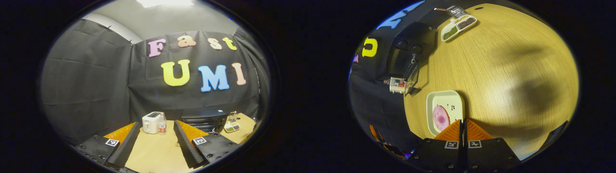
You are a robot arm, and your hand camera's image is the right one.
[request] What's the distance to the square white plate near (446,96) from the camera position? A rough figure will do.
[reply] Around 19 cm.
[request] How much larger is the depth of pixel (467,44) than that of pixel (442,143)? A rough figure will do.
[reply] Approximately 11 cm.
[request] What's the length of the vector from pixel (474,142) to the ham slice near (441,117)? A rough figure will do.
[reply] The distance is about 15 cm.
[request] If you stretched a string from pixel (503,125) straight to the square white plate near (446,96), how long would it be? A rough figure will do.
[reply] Approximately 15 cm.
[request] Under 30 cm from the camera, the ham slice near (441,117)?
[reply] Yes.
